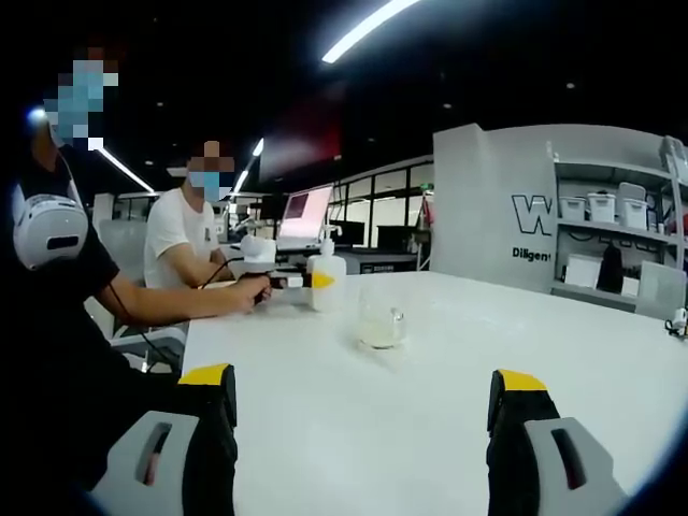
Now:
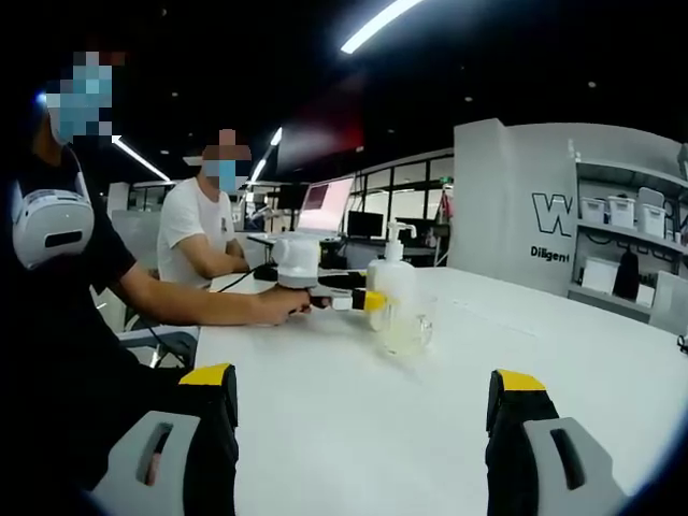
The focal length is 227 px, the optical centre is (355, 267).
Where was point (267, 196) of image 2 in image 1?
[249, 207]
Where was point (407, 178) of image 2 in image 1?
[388, 186]
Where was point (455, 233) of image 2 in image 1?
[436, 239]
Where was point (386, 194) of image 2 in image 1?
[367, 202]
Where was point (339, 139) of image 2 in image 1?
[318, 148]
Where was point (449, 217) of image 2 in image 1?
[430, 223]
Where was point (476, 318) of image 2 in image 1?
[455, 315]
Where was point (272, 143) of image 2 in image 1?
[254, 154]
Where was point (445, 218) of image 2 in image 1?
[426, 224]
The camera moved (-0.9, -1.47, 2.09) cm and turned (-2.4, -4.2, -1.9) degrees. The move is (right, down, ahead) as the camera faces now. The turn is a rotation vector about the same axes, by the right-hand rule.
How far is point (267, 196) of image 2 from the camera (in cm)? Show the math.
Match in image 1: (249, 207)
Lens distortion: too large to triangulate
Depth ≈ 445.2 cm
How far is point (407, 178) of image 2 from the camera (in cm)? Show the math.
Match in image 1: (388, 186)
Lens distortion: too large to triangulate
Depth ≈ 393.2 cm
